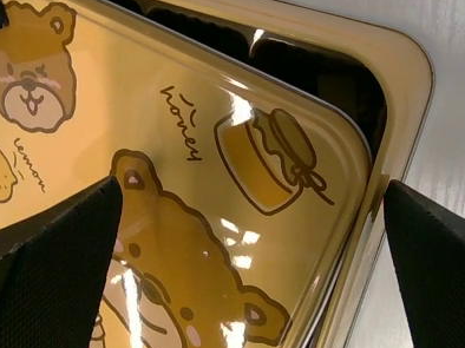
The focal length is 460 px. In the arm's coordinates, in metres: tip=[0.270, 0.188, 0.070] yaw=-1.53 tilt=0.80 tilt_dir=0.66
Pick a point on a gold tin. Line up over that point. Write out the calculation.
Gold tin: at (242, 172)
Spot straight below the gripper: (250, 193)
Gap right in the image ≈ 0.004 m
Gap up in the image ≈ 0.011 m
Image right, in the arm's axes = (cos(yaw), sin(yaw)) = (cos(-1.53), sin(-1.53)) = (0.041, -0.999)
Image up, in the arm's axes = (-sin(yaw), cos(yaw)) = (0.999, 0.041)
Move = gap right × image right + gap up × image up = 0.004 × (0.041, -0.999) + 0.011 × (0.999, 0.041) = (0.011, -0.004) m
New position = tip + move = (0.270, 0.188) + (0.011, -0.004) = (0.281, 0.184) m
Length of the move = √(0.011² + (-0.004)²) = 0.012 m
Already lined up (within 0.02 m)? 0.012 < 0.02, so yes
